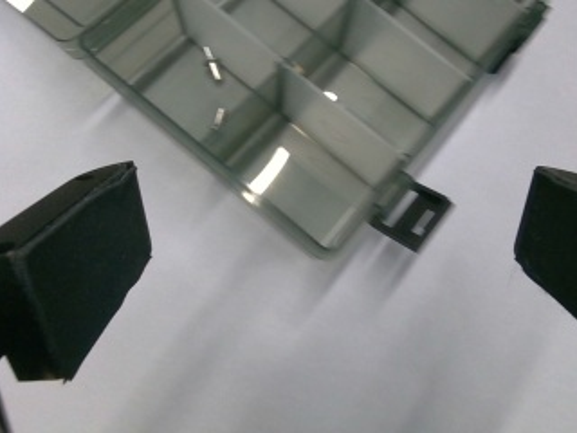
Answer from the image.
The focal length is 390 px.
depth reading for the spot at pixel <498, 293>: 18.5 cm.
the spot at pixel <206, 372> range from camera: 17.0 cm.
the spot at pixel <345, 80> z distance from camera: 20.5 cm.
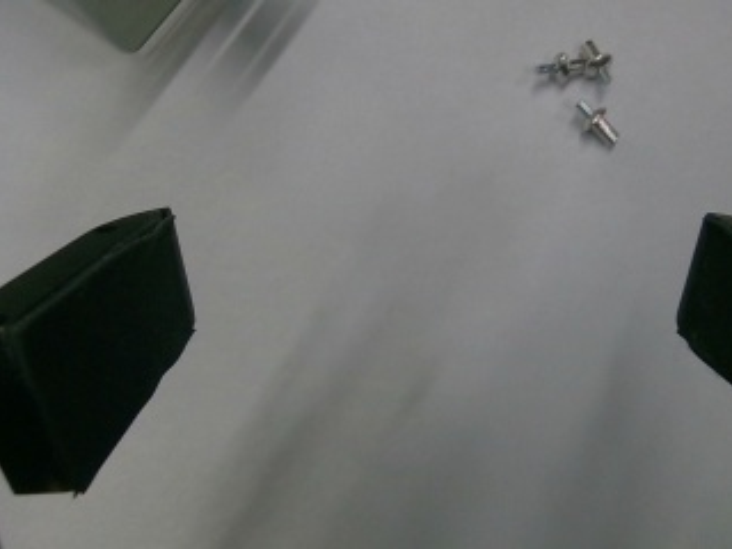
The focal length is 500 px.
depth reading for the spot at pixel <186, 422>: 15.1 cm.
the spot at pixel <351, 513> range from camera: 14.4 cm.
the spot at pixel <376, 67> z distance from camera: 16.5 cm.
